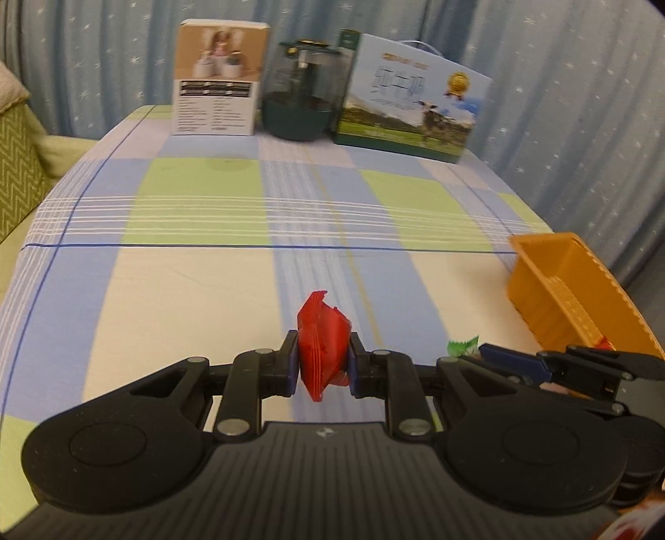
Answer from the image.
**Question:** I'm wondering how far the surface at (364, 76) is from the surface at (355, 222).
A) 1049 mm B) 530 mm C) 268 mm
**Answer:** C) 268 mm

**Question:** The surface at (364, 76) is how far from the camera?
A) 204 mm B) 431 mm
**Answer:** B) 431 mm

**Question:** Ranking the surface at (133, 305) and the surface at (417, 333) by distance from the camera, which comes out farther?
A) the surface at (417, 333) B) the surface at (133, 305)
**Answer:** A) the surface at (417, 333)

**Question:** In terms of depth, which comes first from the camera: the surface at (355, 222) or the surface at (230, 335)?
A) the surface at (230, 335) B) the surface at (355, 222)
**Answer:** A) the surface at (230, 335)

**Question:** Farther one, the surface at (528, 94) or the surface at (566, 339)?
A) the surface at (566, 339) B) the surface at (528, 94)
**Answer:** B) the surface at (528, 94)

